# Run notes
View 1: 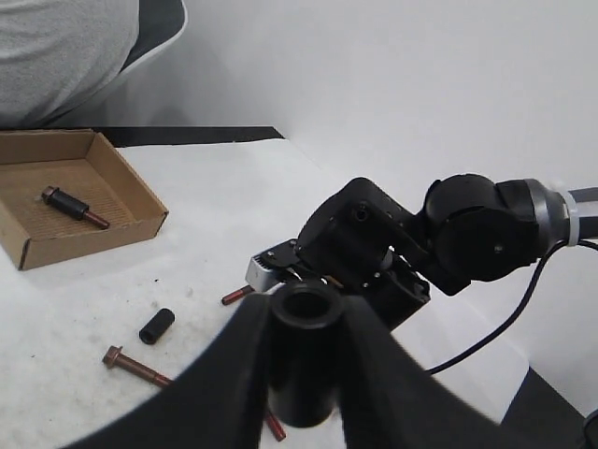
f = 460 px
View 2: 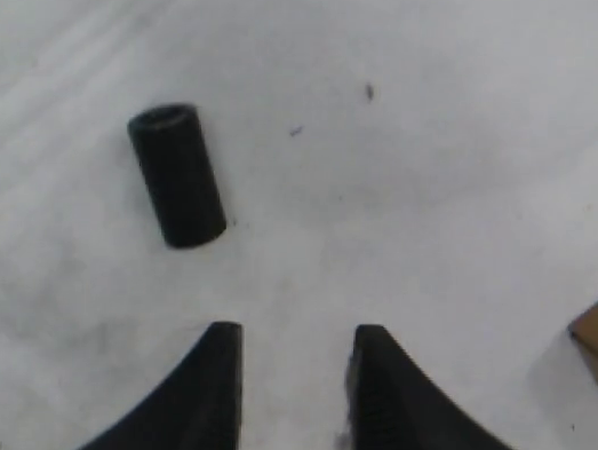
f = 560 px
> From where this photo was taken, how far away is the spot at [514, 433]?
248 mm
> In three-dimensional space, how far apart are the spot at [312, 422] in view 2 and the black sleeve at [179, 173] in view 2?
115 mm
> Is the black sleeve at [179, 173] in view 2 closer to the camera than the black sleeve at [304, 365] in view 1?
Nope
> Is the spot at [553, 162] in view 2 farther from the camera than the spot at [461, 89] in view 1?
Nope
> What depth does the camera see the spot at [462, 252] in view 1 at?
330 mm
